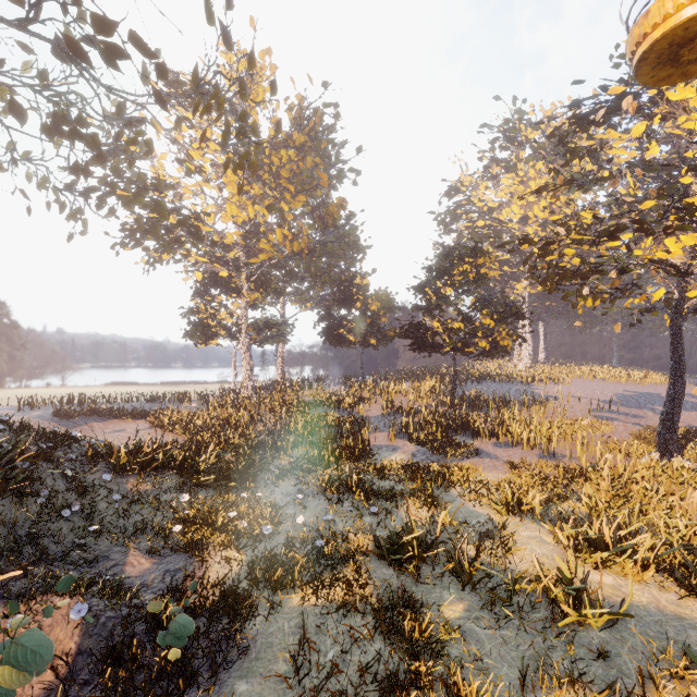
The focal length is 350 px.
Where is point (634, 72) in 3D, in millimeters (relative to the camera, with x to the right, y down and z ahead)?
(5028, -4855, 6129)

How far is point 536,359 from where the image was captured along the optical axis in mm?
62781

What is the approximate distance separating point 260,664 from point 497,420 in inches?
730

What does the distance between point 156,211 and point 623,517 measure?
94.4 ft

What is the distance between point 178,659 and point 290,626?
1.98m

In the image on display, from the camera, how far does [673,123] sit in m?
34.4

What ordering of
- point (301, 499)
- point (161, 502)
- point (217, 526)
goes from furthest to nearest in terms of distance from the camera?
1. point (301, 499)
2. point (161, 502)
3. point (217, 526)

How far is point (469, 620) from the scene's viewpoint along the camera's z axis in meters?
6.79

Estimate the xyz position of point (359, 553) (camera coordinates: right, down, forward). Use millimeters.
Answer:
(294, 5279, 8961)

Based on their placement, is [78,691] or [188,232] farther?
[188,232]

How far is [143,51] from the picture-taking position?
10539 mm

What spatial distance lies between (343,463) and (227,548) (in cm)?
764

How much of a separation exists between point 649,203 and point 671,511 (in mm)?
11154

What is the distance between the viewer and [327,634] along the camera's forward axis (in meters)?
6.67

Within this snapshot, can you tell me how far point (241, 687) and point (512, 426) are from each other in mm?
19094

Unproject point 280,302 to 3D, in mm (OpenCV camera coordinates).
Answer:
(-8179, -5562, 41875)

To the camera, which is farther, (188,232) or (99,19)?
(188,232)

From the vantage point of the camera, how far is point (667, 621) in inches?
262

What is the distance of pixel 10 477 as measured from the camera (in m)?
8.46

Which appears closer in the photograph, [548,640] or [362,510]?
[548,640]

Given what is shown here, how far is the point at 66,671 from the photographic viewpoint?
19.3 ft

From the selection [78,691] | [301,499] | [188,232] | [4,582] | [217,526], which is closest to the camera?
[78,691]

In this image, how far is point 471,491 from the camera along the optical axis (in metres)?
12.5
